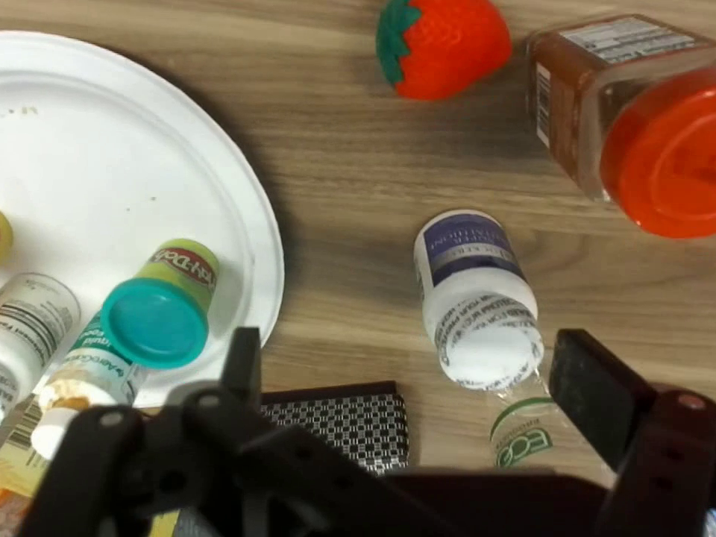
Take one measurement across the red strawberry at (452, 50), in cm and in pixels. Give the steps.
Real span ~ 5.0 cm
Endpoints: (376, 50), (511, 50)
Span in the image = 511 - 376 = 135 px
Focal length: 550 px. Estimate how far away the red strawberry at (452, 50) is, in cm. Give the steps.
Distance from the camera = focal length * real span / span in the image = 550 * 5.0 / 135 = 20.4 cm
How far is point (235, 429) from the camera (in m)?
0.105
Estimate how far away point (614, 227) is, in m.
0.270
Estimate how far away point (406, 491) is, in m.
0.088
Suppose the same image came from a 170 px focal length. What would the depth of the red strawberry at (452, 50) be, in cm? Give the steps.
Distance from the camera = focal length * real span / span in the image = 170 * 5.0 / 135 = 6.3 cm
